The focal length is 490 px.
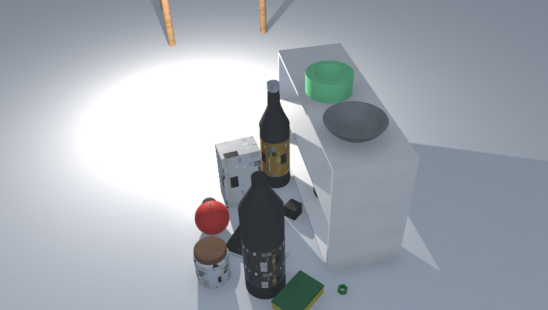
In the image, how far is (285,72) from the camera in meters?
1.32

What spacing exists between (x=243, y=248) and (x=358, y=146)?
302mm

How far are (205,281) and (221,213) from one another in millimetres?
170

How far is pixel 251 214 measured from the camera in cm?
89.6

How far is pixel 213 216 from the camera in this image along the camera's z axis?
1141 millimetres

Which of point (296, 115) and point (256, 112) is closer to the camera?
point (296, 115)

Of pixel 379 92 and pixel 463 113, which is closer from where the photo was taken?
pixel 463 113

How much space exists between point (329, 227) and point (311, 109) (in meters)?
0.26

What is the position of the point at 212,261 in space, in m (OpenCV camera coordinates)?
(-0.125, 0.218, 1.008)

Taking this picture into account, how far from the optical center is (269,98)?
116.2 centimetres

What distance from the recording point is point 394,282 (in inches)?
42.03

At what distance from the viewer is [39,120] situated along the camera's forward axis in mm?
1588

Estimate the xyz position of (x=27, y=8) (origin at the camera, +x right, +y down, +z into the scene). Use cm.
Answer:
(-116.4, -69.4, 231.9)

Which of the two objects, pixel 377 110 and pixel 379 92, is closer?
pixel 377 110

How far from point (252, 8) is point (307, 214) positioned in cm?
132.7

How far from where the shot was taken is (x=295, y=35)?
79.38 inches

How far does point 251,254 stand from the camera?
0.96 metres
